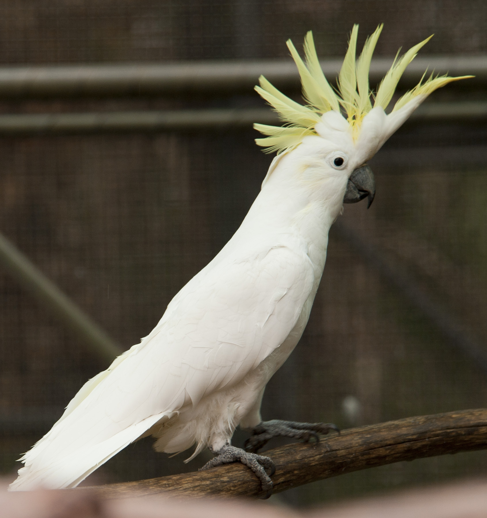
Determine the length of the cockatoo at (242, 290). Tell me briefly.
Lengthwise, the cockatoo at (242, 290) comes in at around 53.0 cm.
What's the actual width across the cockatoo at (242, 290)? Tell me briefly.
The width of the cockatoo at (242, 290) is 19.0 cm.
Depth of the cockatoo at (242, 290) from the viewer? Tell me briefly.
The distance between the lens and the cockatoo at (242, 290) is 70.2 cm.
